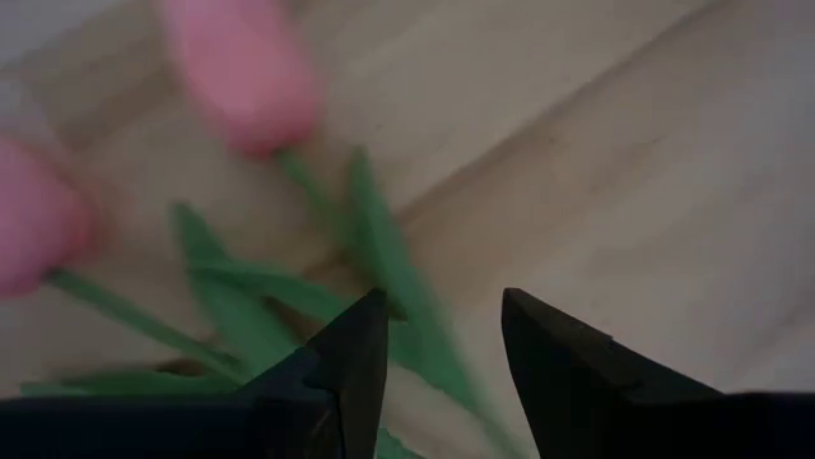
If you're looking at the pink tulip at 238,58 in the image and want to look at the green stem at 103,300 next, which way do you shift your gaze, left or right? left
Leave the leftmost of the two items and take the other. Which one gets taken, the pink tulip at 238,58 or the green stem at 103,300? the pink tulip
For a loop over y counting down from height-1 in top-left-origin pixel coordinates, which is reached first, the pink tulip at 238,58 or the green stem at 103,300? the green stem
